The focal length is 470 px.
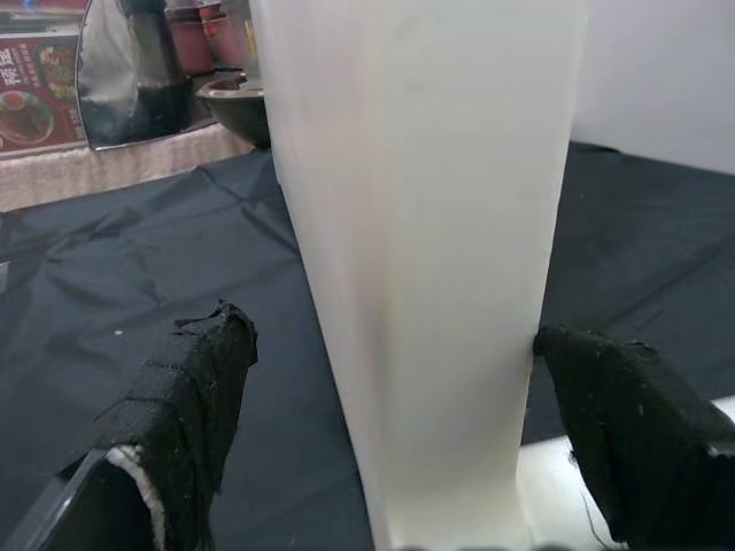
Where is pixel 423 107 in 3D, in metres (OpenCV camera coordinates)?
(0.008, -0.027, 0.075)

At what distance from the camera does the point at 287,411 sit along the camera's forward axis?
0.214 meters

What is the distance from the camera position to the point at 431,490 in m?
0.117

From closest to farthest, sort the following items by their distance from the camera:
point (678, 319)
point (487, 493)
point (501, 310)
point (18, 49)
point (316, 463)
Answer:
1. point (501, 310)
2. point (487, 493)
3. point (316, 463)
4. point (678, 319)
5. point (18, 49)

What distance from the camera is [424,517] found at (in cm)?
12.1

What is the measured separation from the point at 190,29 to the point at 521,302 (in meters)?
1.064

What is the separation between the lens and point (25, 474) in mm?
196

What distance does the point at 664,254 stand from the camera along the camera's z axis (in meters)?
0.327

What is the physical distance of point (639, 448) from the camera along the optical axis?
0.070m

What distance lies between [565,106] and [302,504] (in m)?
0.156

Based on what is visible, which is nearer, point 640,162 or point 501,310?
point 501,310

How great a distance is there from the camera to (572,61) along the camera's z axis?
76 millimetres

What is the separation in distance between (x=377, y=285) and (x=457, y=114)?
0.036 m

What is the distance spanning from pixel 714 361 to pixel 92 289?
383mm

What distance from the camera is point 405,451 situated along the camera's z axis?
110mm

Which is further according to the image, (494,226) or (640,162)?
(640,162)

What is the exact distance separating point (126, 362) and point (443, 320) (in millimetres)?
226

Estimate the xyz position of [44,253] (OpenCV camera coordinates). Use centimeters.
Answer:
(-28.3, -1.8, 40.3)

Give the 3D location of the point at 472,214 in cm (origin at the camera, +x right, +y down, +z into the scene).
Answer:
(1.8, -1.1, 8.4)

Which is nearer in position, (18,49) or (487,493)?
(487,493)

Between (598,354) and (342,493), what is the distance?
4.91 inches

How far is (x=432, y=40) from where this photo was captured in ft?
0.231

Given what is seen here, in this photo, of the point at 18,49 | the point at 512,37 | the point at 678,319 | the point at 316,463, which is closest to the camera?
the point at 512,37
